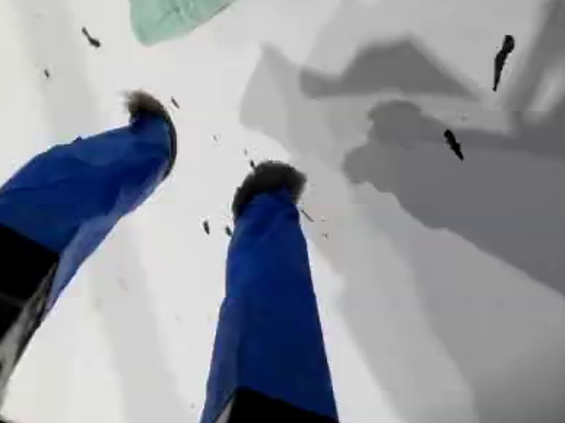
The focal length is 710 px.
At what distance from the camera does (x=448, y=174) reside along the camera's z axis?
158mm

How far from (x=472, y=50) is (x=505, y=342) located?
0.205ft

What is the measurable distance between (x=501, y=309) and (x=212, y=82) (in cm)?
9.9

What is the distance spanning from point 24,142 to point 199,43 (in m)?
0.115

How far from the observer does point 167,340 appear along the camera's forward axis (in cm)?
24.7

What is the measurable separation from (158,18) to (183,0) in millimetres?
13

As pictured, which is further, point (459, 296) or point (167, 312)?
point (167, 312)

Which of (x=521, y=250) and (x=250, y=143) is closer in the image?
(x=521, y=250)

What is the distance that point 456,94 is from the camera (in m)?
0.153

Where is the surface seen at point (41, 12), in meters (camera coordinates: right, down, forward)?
(-0.084, -0.069, 0.251)

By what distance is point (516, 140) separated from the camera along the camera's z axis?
0.146 metres

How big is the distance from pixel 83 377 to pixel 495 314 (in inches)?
7.64

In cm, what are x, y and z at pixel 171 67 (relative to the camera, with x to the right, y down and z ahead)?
(-3.3, -4.2, 21.2)

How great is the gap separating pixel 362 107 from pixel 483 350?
6.2 cm

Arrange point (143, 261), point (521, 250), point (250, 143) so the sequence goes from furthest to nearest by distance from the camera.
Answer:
point (143, 261) → point (250, 143) → point (521, 250)

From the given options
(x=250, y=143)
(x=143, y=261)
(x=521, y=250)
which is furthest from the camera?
(x=143, y=261)

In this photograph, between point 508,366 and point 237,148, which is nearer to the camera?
point 508,366

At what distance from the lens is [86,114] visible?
247 mm

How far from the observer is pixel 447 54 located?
152 millimetres

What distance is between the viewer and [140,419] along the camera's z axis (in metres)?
0.271

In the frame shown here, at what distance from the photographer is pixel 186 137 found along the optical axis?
0.704 ft

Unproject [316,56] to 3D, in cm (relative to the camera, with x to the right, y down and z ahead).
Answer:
(0.8, -3.7, 17.5)

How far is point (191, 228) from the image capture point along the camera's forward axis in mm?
223
